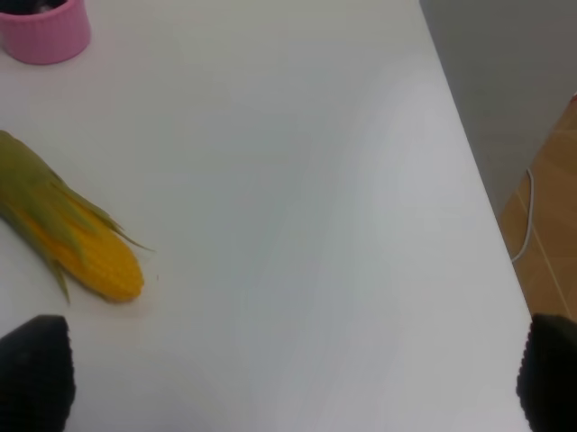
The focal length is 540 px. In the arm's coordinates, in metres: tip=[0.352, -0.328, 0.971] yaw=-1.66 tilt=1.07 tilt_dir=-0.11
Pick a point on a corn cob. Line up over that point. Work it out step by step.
Corn cob: pixel (70, 233)
Spot straight below the gripper: below the picture
Error right in the picture ~ -0.153 m
Error up in the picture ~ 0.188 m
Picture right, in the arm's axes = (cos(yaw), sin(yaw)) = (cos(-1.66), sin(-1.66)) = (-0.089, -0.996)
Picture up, in the arm's axes = (-sin(yaw), cos(yaw)) = (0.996, -0.089)
Move = error right * picture right + error up * picture up = -0.153 * (-0.089, -0.996) + 0.188 * (0.996, -0.089) = (0.201, 0.136) m
Goal = tip + move = (0.352, -0.328) + (0.201, 0.136) = (0.553, -0.192) m
Distance to move = sqrt(0.201**2 + 0.136**2) = 0.243 m
Lined up before moving (within 0.02 m)? 0.243 >= 0.02, so no
